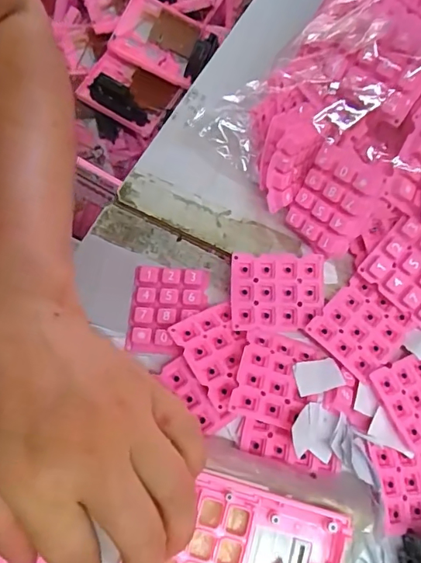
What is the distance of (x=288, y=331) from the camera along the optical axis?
293mm

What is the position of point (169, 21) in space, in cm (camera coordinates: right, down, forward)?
(-6.6, -42.7, 78.1)

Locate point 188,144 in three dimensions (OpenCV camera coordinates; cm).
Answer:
(-1.6, -10.3, 35.4)

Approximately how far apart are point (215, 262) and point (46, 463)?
0.576ft

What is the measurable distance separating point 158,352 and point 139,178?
0.127 m

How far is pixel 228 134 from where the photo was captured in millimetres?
303

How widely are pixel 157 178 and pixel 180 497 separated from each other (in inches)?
8.58

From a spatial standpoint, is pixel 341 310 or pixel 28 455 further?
pixel 341 310

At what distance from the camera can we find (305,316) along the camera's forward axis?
294 mm

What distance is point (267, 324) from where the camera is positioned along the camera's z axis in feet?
0.962

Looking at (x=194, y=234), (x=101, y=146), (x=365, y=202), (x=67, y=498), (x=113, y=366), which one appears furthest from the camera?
(x=101, y=146)

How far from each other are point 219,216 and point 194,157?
0.056 meters

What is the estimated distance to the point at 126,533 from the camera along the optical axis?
19.1 centimetres

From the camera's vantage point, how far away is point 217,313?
30.0cm

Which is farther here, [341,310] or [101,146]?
[101,146]

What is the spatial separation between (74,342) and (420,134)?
226mm

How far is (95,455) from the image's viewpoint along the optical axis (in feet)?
0.635

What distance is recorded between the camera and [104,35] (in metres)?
0.803

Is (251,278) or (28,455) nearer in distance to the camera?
(28,455)

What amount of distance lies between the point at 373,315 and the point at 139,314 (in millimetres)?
149

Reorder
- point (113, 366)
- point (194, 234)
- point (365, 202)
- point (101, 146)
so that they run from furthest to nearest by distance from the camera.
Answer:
point (101, 146) > point (194, 234) > point (365, 202) > point (113, 366)

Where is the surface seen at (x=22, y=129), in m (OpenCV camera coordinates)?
(-0.106, -0.087, 0.277)

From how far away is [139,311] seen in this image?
30.5 centimetres
